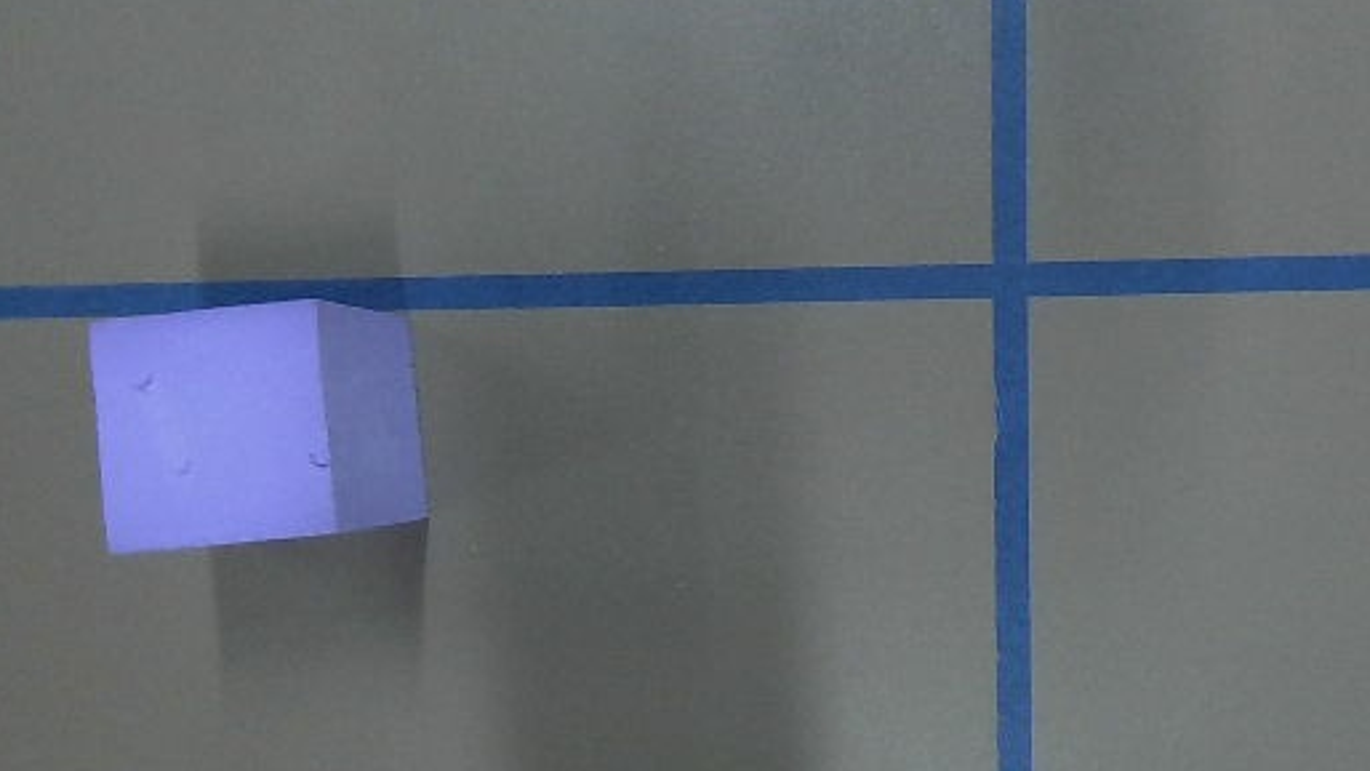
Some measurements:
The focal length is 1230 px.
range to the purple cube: 31.0 cm.
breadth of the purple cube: 5.8 cm.
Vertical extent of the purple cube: 6.1 cm.
